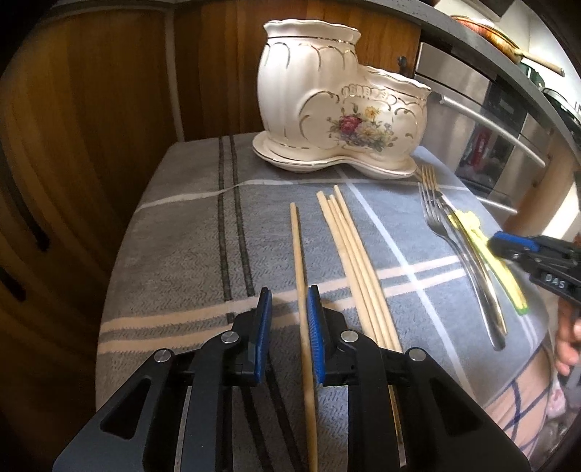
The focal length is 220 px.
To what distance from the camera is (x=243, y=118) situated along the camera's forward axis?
0.401 meters

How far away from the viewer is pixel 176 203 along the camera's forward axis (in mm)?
182

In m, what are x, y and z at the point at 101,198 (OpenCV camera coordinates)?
(-0.256, -0.057, 0.218)

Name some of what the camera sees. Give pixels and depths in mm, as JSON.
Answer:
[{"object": "cream two-pot ceramic holder", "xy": [337, 101], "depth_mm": 154}, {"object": "single wooden chopstick", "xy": [299, 261], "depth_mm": 152}, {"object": "grey checked cloth", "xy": [181, 235], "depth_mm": 157}]

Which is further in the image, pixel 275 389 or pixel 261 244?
pixel 261 244

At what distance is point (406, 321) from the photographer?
12.5 centimetres

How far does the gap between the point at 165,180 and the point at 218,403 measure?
0.225 m

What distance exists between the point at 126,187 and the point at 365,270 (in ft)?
1.145

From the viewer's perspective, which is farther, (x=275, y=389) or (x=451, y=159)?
(x=451, y=159)

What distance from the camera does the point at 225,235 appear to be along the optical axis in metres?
0.162

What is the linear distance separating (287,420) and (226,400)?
57 millimetres

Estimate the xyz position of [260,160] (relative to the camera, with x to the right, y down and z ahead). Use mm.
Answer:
(-34, -88, 235)

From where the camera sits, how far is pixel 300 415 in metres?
0.087

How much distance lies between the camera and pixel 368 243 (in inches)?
6.65

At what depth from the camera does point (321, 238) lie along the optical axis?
16.8cm

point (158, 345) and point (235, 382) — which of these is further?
point (158, 345)

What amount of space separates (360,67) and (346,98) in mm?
40

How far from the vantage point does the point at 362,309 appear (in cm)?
12.9
